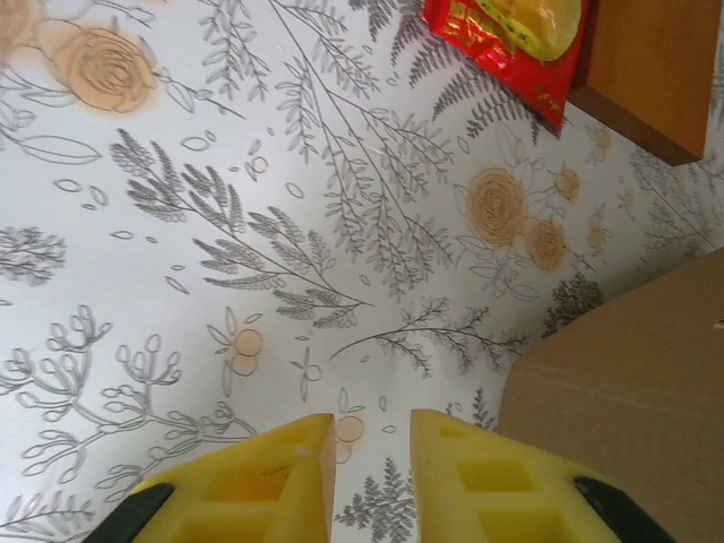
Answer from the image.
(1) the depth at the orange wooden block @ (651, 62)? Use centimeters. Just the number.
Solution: 25.8
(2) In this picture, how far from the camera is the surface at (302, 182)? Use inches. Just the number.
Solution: 6.9
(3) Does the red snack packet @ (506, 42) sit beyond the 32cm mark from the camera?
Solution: no
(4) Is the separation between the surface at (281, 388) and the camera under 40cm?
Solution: yes
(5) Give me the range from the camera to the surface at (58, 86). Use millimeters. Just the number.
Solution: 138
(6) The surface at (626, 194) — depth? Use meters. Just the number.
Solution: 0.276
